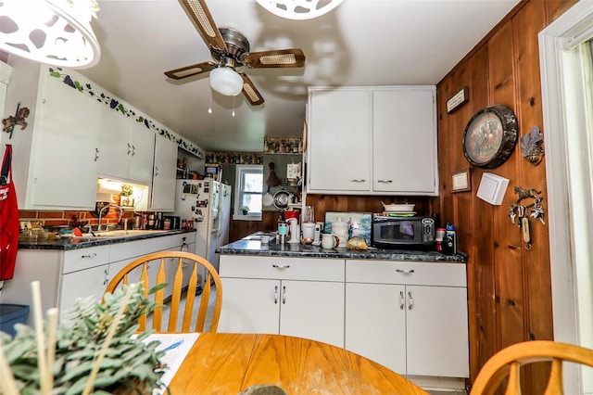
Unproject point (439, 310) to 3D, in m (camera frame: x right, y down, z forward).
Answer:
(1.01, 0.79, 1.71)

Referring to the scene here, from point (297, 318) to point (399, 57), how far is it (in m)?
2.07

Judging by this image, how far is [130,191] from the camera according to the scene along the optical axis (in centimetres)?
316

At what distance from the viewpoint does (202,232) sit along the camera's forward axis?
147 inches

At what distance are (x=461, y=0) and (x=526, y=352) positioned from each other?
165 centimetres

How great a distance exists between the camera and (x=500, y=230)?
4.75 feet

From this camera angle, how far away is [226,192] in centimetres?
446

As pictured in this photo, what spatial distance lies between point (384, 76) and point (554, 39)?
1.08 m

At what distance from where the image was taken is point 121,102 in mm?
2682

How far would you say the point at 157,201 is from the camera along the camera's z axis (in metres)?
3.37

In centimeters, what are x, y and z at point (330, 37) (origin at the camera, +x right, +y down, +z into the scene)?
(23, -107, 162)

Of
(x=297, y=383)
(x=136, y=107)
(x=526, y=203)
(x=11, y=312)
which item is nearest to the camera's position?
(x=297, y=383)

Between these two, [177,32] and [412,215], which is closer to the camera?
[177,32]

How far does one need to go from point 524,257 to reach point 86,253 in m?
2.98

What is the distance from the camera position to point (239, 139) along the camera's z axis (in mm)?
4094

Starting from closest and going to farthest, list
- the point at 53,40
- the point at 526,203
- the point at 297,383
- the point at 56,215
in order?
the point at 297,383 < the point at 53,40 < the point at 526,203 < the point at 56,215

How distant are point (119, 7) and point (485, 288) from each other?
2839mm

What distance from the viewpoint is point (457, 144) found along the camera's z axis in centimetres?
190

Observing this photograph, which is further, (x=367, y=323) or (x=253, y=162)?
(x=253, y=162)

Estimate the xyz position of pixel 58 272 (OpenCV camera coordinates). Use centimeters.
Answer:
(-174, 54, 177)

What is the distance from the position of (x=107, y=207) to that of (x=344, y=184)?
259cm

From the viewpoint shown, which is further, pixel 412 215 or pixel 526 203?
pixel 412 215

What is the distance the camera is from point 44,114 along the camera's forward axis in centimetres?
189
